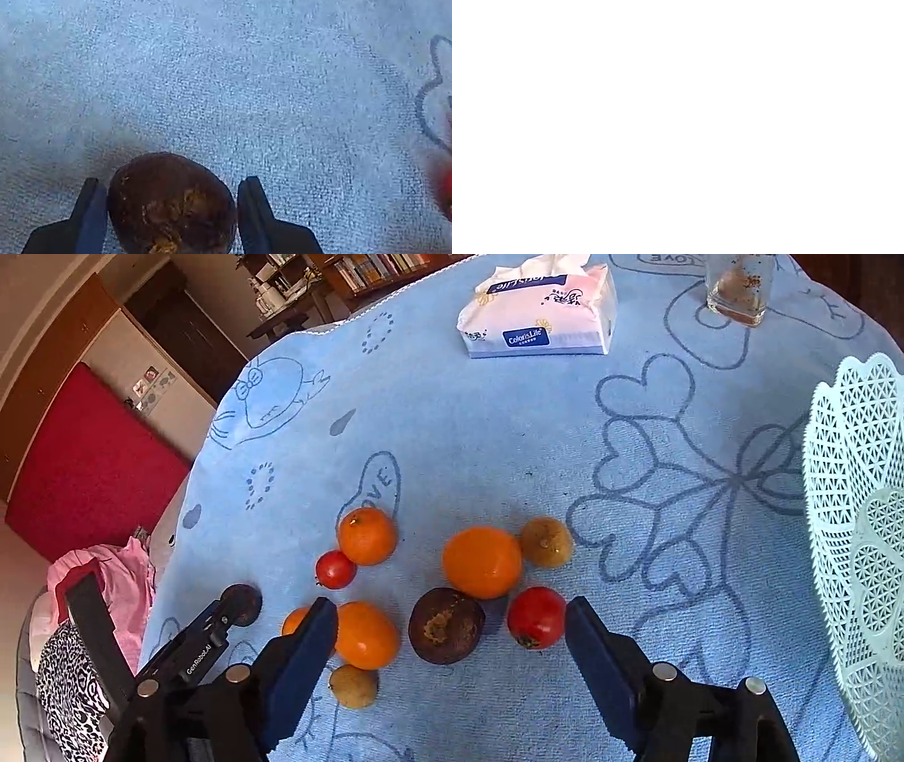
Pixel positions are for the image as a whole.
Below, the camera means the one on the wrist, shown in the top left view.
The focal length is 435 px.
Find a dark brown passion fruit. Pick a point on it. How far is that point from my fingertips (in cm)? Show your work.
Where the fingertips would meet: at (171, 192), depth ~ 13.1 cm
Dark brown passion fruit: at (173, 214), depth ~ 11.1 cm
Ahead = object depth - fingertip depth = 11.1 - 13.1 = -2.0 cm
Right of the fingertips ~ 0.0 cm
Down from the fingertips ~ 0.1 cm
Straight-line distance = sqrt(ahead**2 + right**2 + down**2) = sqrt((-2.0)**2 + 0.0**2 + 0.1**2) = 2.0 cm
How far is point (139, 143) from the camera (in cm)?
15.7
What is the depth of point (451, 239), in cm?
13.7
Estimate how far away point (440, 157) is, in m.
0.16
